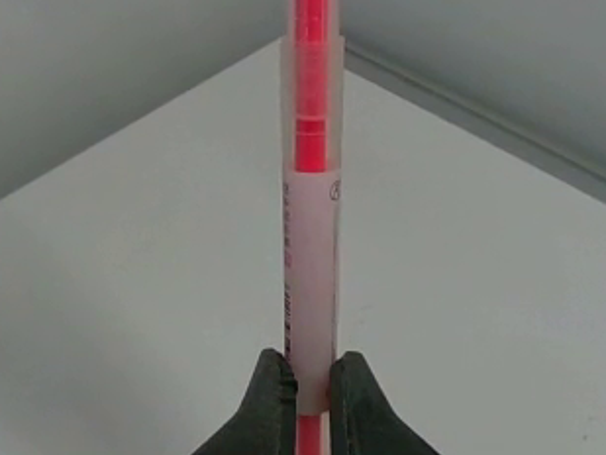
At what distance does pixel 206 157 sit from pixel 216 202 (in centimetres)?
6.6

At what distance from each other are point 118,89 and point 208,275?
0.339 m

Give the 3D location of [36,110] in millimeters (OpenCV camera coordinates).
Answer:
(-281, -122, 824)

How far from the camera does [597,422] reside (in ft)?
1.642

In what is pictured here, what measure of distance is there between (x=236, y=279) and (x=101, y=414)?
15.0cm

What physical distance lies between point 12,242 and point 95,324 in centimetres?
13.7

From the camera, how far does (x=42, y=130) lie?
0.839 m

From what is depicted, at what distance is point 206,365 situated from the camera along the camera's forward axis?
1.865 feet

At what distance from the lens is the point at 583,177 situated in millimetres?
695

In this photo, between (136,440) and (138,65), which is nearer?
(136,440)

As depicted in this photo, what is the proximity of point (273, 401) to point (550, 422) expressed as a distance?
0.439 m

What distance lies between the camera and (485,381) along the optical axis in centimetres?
53.2

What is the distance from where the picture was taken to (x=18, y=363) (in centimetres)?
59.0

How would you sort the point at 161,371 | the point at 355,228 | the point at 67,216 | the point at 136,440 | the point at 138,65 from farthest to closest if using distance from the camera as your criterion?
the point at 138,65 > the point at 67,216 > the point at 355,228 > the point at 161,371 > the point at 136,440

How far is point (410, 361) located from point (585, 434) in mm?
127

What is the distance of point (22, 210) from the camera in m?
0.716

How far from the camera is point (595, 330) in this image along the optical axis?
55.2 centimetres

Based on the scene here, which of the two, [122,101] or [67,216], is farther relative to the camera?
[122,101]

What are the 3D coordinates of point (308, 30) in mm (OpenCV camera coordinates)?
(1, -29, 116)

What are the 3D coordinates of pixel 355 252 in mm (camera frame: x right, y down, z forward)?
(44, 21, 634)

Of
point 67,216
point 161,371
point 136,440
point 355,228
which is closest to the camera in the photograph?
point 136,440

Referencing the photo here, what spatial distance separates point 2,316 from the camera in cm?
62.5
